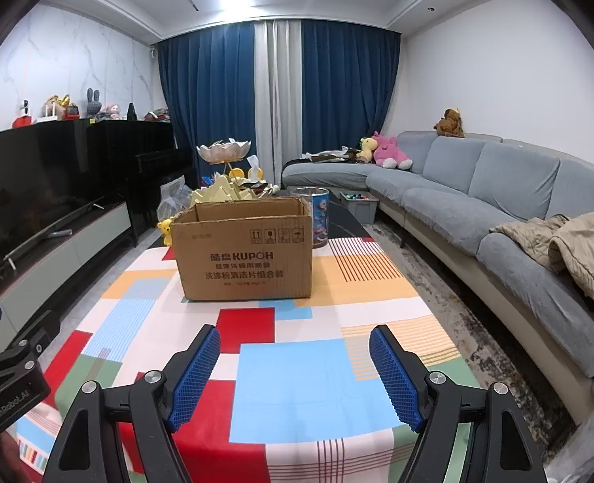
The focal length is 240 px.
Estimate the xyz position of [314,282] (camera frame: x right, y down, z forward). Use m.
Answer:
(0.034, 0.081, 0.479)

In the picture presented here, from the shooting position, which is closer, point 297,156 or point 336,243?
point 336,243

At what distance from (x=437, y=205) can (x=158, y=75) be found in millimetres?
3411

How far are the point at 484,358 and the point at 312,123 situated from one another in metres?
2.792

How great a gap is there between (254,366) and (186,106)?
305.8 centimetres

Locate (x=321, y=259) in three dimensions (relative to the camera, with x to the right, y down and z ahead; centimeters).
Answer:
(5.8, 4.1, 57.3)

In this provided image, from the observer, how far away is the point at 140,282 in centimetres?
47.8

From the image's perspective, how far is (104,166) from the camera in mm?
1468

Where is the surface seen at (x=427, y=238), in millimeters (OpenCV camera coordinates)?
(715, -25, 1203)

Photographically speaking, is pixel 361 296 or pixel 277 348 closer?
pixel 277 348

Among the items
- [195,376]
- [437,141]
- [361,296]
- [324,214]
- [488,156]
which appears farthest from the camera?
[437,141]

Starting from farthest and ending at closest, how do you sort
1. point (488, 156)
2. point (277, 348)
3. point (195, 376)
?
point (488, 156) → point (277, 348) → point (195, 376)

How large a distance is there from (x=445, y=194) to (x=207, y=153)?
121.8 centimetres

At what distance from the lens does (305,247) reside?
0.385 meters

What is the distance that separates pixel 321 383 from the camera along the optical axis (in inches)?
10.36

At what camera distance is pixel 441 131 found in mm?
1833

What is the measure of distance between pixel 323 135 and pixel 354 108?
53.7 cm

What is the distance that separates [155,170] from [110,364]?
6.521 ft

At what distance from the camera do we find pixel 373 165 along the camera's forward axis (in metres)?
2.425

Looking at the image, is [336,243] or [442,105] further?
[442,105]

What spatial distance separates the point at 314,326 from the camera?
0.362 metres

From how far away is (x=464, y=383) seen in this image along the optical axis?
22.7cm

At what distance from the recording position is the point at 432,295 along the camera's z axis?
103.2 centimetres
